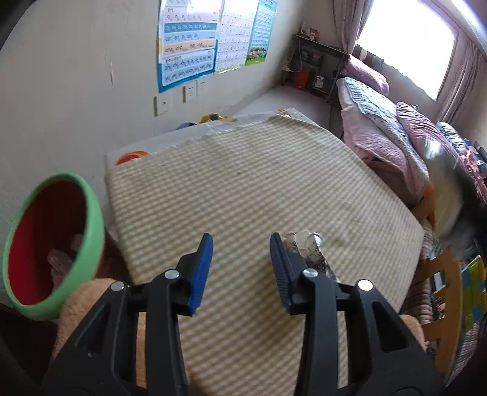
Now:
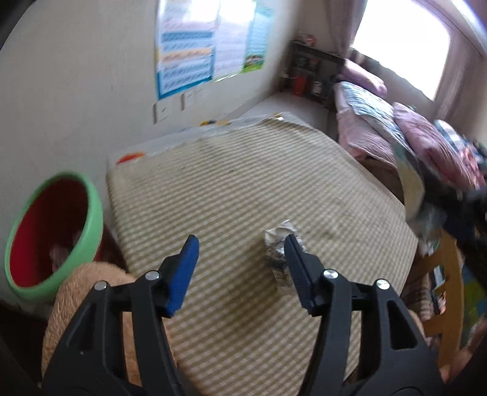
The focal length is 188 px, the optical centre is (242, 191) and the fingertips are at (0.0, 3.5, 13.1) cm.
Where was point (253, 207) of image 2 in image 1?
[263, 213]
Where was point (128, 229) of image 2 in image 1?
[132, 237]
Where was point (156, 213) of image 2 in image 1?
[161, 219]
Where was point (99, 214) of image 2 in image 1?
[99, 221]
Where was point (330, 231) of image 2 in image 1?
[340, 239]
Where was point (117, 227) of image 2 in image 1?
[120, 235]
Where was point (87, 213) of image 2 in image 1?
[86, 220]
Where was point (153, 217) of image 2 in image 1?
[158, 225]
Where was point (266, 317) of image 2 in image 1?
[278, 328]
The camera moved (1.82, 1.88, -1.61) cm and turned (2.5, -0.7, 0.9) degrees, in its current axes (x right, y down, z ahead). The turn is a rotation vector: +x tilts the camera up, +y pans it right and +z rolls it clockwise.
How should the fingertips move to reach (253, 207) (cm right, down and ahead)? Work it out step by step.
Match in image 1: (263, 213)
Lens distortion: small
Without the rotation = (263, 213) rotated by (-2.5, 0.7, -0.9) degrees = (266, 221)
Disparity in y = 221 − 207 = 14 px
Pixels from centre = 221 − 191 = 30 px
Depth = (focal length × move down − pixels from centre × move ahead) ÷ disparity = (188 × 1.88 − 30 × (-1.61)) ÷ 14 = (353.44 − (-48.3)) ÷ 14 = 401.74 ÷ 14 = 28.7 cm
Right of the camera = (x − centre x) × depth ÷ focal length = (253 − 242) × 28.7 ÷ 188 = 1.7 cm
Down from the camera = (y − centre y) × depth ÷ focal length = (207 − 191) × 28.7 ÷ 188 = 2.4 cm
Offset = (right, down, depth) − fingertips = (1.7, 2.4, 28.7) − (0.0, 3.5, 13.1) = (1.7, -1.1, 15.6) cm
Between the fingers? no
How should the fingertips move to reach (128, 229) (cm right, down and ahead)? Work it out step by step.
Match in image 1: (132, 237)
Lens distortion: too large to triangulate
Depth ≈ 22.2 cm
Right of the camera ≈ -15.7 cm
Down from the camera ≈ 5.3 cm
Offset = (right, down, depth) − fingertips = (-15.7, 5.3, 22.2) − (0.0, 3.5, 13.1) = (-15.7, 1.8, 9.1) cm
Between the fingers? no
